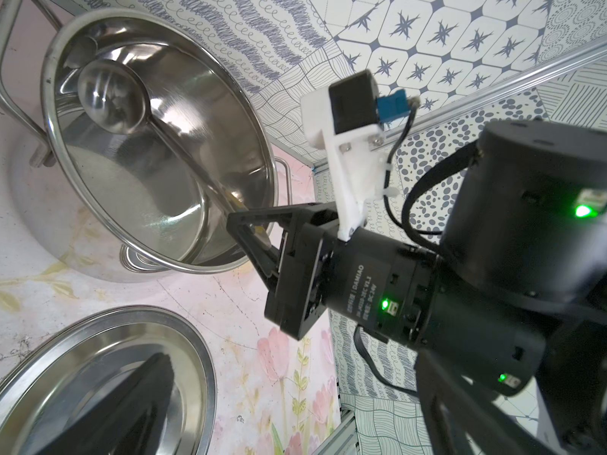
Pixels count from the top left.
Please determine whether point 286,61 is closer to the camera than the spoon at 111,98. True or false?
False
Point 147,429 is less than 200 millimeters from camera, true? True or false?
True
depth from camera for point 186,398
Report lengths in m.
Approx. 0.367 meters
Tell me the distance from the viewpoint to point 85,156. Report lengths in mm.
Approx. 322 millimeters
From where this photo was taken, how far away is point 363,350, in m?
Approx. 0.190 meters
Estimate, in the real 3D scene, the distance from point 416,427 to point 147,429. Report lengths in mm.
Approx. 802 millimeters
